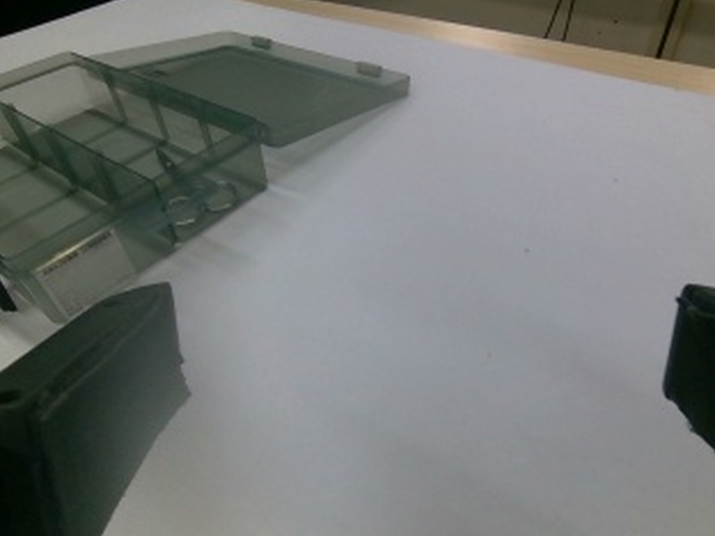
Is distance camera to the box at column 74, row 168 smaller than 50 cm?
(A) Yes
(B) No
(A)
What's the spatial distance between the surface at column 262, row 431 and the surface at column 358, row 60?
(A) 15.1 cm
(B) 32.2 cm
(B)
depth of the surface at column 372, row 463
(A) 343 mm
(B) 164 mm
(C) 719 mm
(B)
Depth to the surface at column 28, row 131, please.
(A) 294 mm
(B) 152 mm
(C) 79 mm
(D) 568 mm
(A)
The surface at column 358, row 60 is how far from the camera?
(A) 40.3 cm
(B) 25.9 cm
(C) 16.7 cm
(A)
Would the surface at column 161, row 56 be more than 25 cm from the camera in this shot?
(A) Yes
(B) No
(A)
